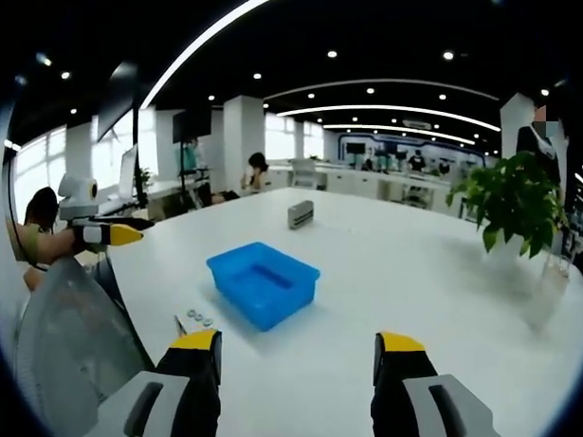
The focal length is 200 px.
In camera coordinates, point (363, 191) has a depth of 2.63 m.
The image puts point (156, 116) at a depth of 3.31 m.
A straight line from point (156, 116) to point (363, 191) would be 4.50 m long.
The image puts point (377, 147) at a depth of 5.20 m.
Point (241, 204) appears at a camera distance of 0.96 m.
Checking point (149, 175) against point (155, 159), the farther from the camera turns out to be point (155, 159).
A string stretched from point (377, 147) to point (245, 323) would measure 6.00 m.
